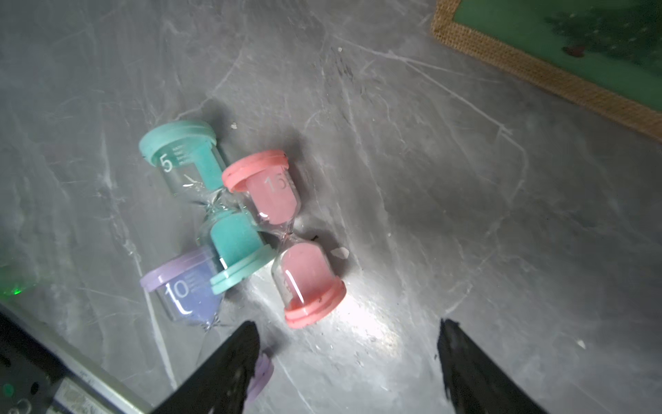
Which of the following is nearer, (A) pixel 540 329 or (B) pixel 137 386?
(A) pixel 540 329

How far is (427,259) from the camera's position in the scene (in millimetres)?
169

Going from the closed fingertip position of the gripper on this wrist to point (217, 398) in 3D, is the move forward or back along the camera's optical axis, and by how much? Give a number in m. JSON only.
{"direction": "back", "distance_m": 0.028}

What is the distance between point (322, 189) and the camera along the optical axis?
6.82 inches

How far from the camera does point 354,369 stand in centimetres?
17.8

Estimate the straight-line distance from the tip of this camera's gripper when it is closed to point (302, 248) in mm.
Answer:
72

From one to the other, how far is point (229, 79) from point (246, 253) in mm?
122

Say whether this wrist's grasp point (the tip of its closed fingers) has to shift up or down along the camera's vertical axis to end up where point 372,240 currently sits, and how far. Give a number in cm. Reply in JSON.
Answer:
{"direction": "up", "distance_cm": 2.5}

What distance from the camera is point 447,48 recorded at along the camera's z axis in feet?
0.52

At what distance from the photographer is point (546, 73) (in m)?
0.15

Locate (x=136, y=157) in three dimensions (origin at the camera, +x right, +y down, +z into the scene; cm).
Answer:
(-16.2, -3.4, 18.6)

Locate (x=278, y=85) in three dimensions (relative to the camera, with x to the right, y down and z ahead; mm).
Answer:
(-44, -82, 172)

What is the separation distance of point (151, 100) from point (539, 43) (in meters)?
0.28

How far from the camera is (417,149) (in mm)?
165

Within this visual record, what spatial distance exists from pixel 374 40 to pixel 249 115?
0.10 m

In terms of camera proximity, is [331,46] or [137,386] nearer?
[331,46]

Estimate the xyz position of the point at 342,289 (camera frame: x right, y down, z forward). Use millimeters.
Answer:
(4, 53, 152)

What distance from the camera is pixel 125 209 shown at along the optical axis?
0.19 m

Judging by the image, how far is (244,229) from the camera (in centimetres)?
16.1

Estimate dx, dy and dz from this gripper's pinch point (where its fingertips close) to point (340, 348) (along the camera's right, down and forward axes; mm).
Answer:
(-2, 53, 84)

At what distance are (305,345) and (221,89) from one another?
194 mm

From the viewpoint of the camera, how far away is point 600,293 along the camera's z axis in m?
0.16

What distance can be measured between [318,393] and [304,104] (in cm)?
20.7

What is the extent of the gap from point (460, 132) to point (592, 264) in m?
0.12
